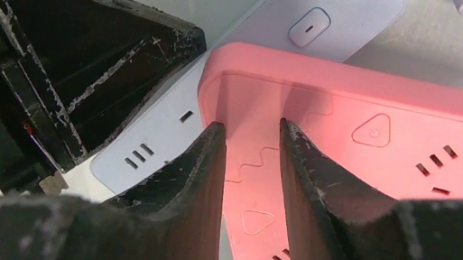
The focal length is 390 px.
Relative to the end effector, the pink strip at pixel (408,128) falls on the right.
